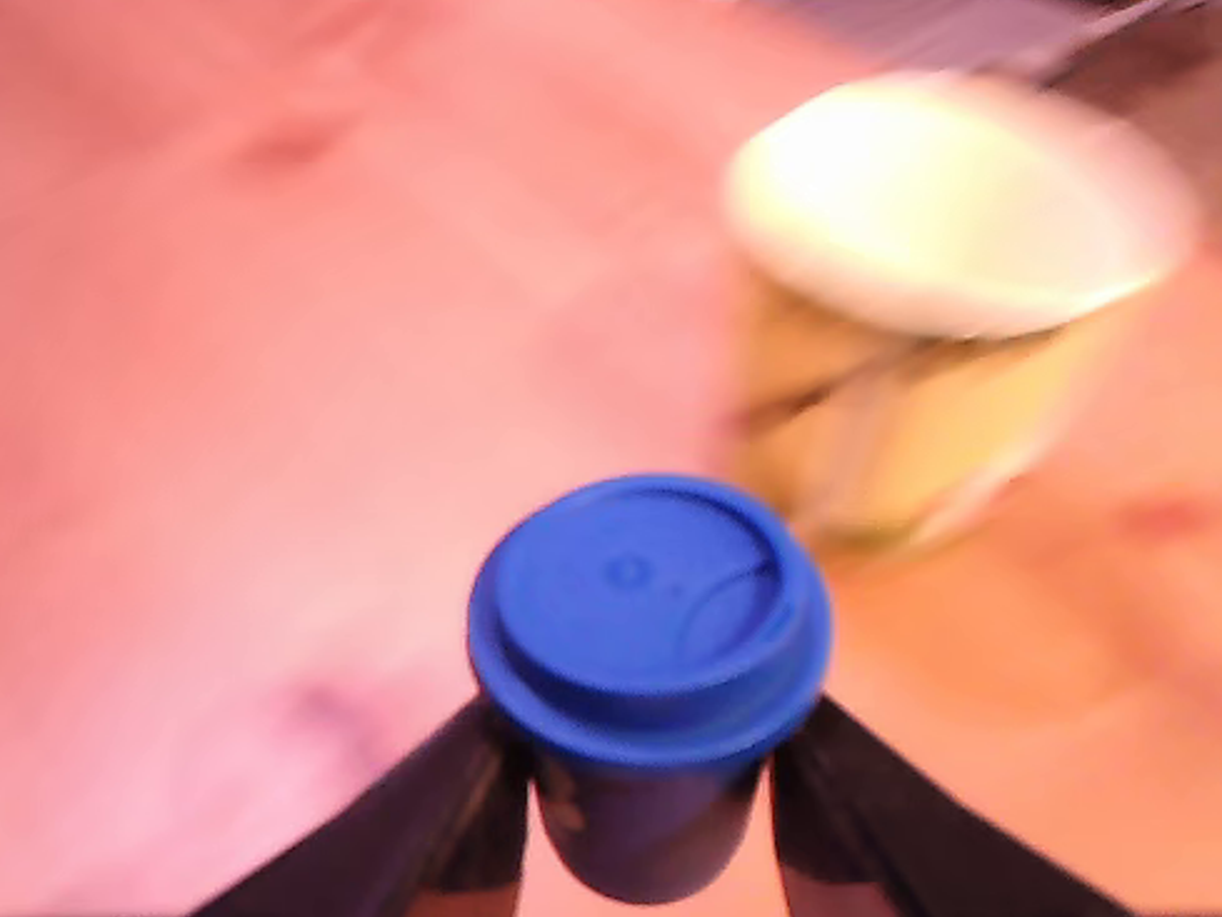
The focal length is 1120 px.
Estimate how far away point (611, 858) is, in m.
0.113
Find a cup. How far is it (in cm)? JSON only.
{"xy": [648, 618], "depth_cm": 10.1}
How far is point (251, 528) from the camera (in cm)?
26.2
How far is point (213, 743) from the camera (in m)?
0.224
